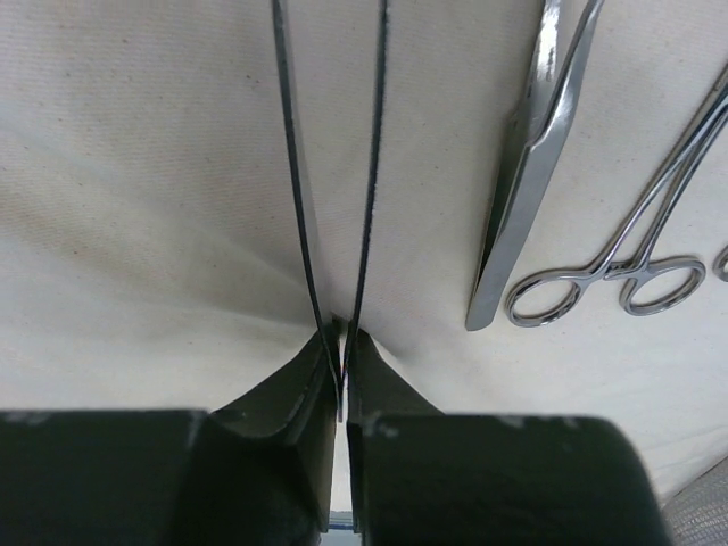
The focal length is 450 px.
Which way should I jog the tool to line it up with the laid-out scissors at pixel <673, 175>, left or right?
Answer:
The laid-out scissors at pixel <673, 175>? right.
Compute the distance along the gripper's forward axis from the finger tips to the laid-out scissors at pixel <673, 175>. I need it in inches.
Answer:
Approximately 0.3 in.
